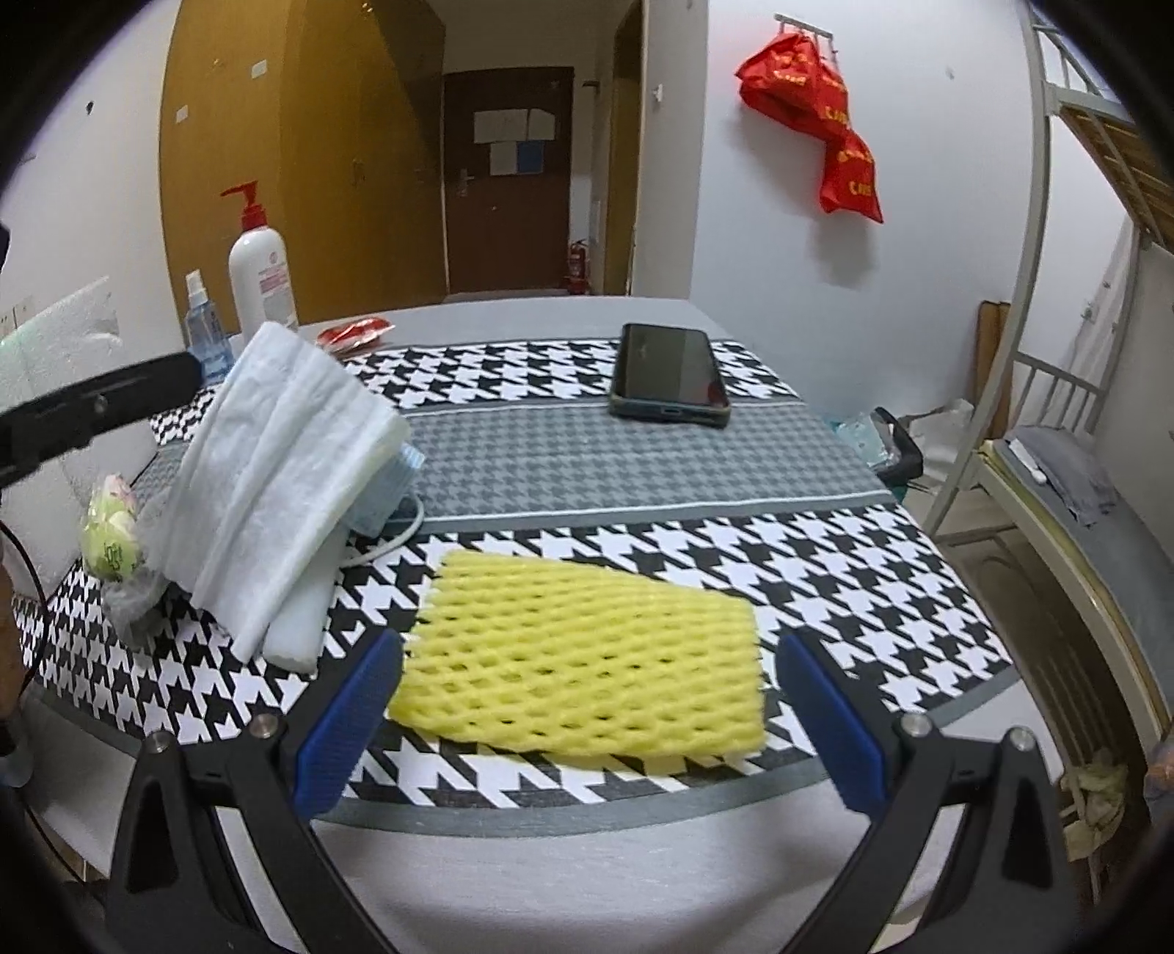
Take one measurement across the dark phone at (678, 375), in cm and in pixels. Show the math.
Real size ≈ 7.7 cm
Edge pixels: (613, 369), (722, 380)
Size in pixels = sqrt((722 - 613)^2 + (380 - 369)^2) = 110 px
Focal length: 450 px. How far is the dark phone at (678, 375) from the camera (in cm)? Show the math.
Depth = focal length * real size / size in pixels = 450 * 7.7 / 110 = 31.5 cm
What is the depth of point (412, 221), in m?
2.336
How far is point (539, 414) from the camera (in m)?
0.276
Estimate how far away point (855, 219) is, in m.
1.056
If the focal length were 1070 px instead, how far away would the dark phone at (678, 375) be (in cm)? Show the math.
Depth = focal length * real size / size in pixels = 1070 * 7.7 / 110 = 74.9 cm
